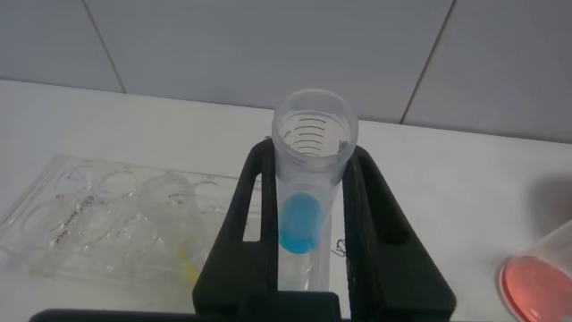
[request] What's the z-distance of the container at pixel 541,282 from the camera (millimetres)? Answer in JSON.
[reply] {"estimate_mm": 256}
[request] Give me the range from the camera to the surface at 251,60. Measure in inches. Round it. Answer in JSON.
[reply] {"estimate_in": 14}
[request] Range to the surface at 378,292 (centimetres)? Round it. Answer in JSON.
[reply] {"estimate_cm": 7}
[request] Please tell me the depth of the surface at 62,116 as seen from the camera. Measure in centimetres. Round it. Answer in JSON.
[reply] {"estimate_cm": 40}
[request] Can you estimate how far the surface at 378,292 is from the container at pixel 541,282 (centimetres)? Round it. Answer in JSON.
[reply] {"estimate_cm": 29}
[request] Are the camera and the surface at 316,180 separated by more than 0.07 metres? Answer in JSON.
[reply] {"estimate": true}
